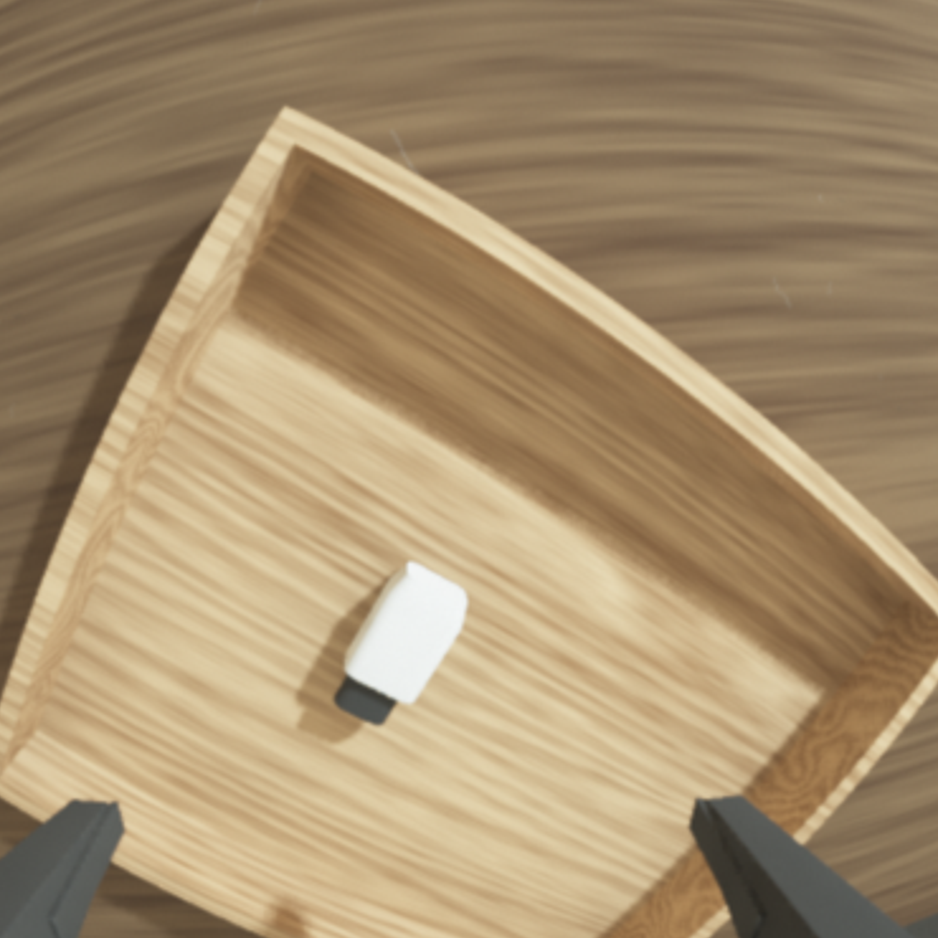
* **Image up/down needed from the gripper's centerline for the tray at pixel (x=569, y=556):** up
* **the spot at pixel (x=333, y=54) in-plane gripper correction:** 0.7 inches to the left / 5.6 inches up
* **the plug from gripper fingertips:** 2.7 inches
* **EE-frame delta to the spot at pixel (x=34, y=216):** 3.8 inches to the left / 4.3 inches up / 3.4 inches forward
* **the tray horizontal side vs hand:** right
* **the tray along-axis offset from fingertips:** 3.2 inches
* **side shift to align with the spot at pixel (x=597, y=665):** 2.0 inches to the right
